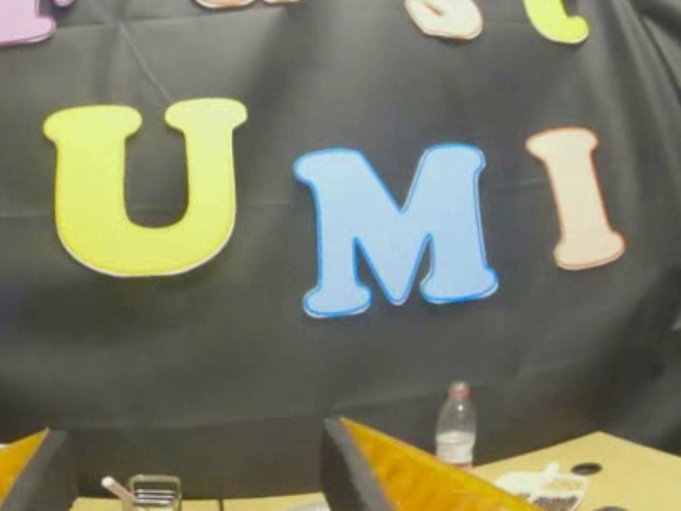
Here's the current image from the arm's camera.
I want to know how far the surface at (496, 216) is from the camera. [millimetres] 1004 mm
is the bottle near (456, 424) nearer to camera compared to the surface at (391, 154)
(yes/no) yes
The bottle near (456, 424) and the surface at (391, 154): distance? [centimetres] 54.3 cm
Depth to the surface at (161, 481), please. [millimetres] 714 mm
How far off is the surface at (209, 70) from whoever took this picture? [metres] 0.900 m
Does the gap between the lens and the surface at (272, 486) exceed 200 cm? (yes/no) no
